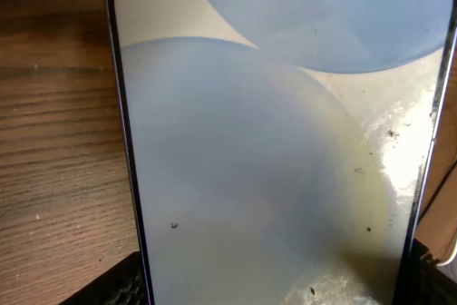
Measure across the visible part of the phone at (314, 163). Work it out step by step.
Real size ≈ 7.2 cm
Endpoints: (128, 163), (428, 163)
Size in pixels = 428 − 128 = 300 px
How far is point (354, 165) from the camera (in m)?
0.072
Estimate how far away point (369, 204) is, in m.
0.076
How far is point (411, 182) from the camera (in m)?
0.075
